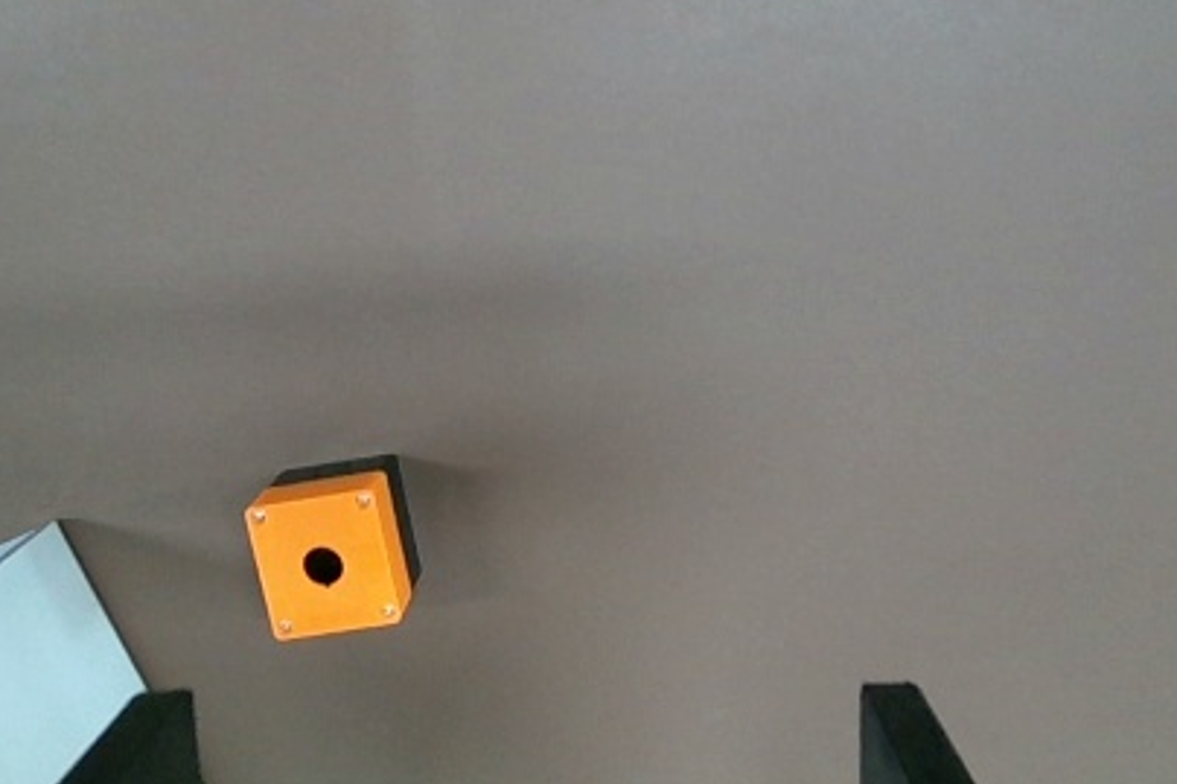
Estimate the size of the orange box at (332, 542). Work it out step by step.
Real size ≈ 9.1 cm
Edges: (319, 468), (349, 631)
Apparent size = sqrt((349 - 319)^2 + (631 - 468)^2) = 166 px
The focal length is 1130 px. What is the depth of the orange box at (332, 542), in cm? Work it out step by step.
Distance from the camera = focal length * real size / apparent size = 1130 * 9.1 / 166 = 61.9 cm
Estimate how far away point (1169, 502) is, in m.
0.650
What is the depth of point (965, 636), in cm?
66.8
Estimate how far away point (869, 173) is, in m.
0.622
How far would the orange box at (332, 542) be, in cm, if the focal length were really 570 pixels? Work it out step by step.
Distance from the camera = focal length * real size / apparent size = 570 * 9.1 / 166 = 31.2 cm
